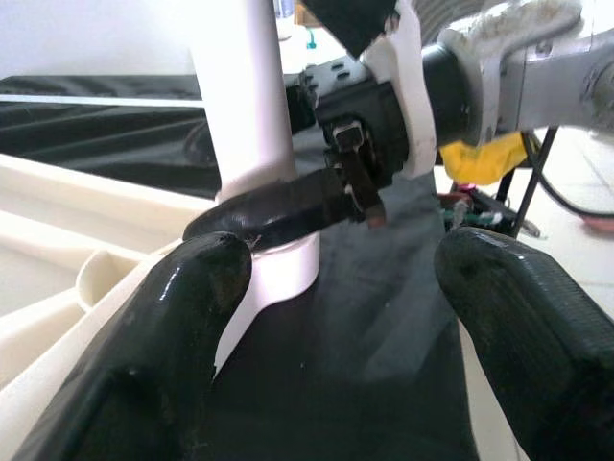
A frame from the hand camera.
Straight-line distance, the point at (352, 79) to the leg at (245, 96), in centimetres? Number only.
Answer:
4.7
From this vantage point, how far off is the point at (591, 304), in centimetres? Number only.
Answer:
6.3
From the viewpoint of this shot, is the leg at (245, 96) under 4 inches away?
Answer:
No.
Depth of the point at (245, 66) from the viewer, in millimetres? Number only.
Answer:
162
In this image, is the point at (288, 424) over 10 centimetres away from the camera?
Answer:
Yes.
